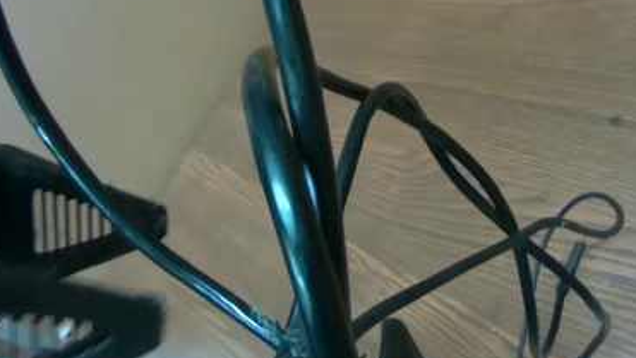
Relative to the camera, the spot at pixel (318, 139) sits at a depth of 0.081 metres.
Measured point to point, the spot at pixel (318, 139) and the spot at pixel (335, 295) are 0.022 metres apart.
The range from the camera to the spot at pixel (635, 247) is 0.412 metres.
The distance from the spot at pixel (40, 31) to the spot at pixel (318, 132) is 0.881 metres.
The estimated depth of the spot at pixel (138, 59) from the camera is 0.918 metres.
